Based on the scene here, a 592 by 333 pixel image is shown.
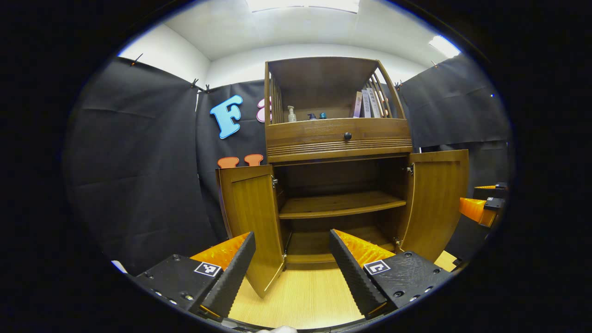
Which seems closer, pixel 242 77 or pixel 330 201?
pixel 330 201

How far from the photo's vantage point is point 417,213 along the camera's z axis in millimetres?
380

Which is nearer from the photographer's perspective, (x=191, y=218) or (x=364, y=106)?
(x=364, y=106)

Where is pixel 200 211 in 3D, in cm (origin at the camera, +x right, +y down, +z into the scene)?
(-59.8, 30.7, 76.5)

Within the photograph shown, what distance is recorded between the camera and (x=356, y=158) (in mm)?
459

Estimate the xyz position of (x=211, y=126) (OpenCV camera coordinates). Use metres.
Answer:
(-0.581, -0.336, 0.873)

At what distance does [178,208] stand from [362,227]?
1092mm

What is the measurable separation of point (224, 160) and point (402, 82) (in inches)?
65.80

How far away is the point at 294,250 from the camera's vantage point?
0.647 metres

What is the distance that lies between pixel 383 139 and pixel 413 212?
338 millimetres

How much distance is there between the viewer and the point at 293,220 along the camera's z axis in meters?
0.875

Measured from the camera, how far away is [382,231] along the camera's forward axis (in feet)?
2.188

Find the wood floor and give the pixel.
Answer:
(305, 300)

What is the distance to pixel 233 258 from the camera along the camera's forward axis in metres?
0.089

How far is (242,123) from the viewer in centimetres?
89.2

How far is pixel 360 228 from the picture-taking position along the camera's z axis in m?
0.764

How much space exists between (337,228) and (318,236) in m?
0.138

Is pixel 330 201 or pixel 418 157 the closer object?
pixel 418 157
